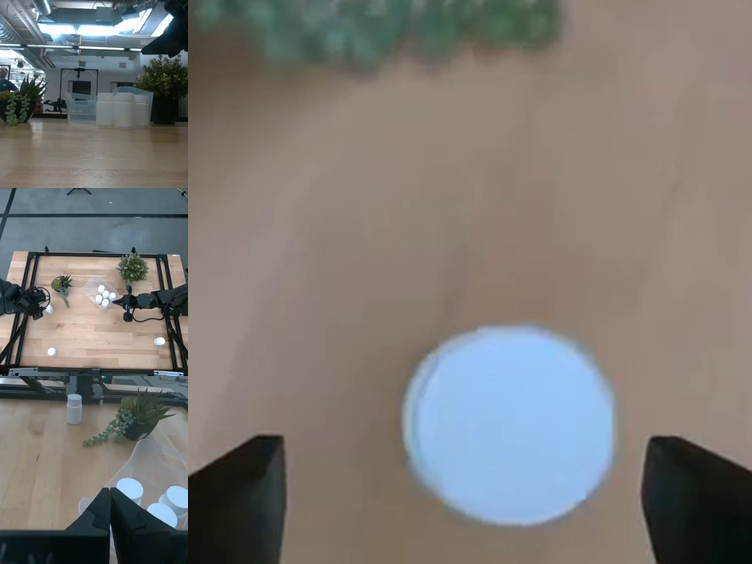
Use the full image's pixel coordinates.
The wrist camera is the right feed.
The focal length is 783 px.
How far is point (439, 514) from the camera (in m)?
0.200
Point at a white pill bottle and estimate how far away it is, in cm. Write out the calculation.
Position in the image: (509, 423)
Opposite edges: (403, 426), (615, 426)
Size in the image = 615 - 403 = 212 px
Actual size ~ 3.7 cm
Depth = focal length * actual size / size in the image = 783 * 3.7 / 212 = 13.7 cm
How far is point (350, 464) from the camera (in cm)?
20.1
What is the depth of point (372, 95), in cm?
21.1
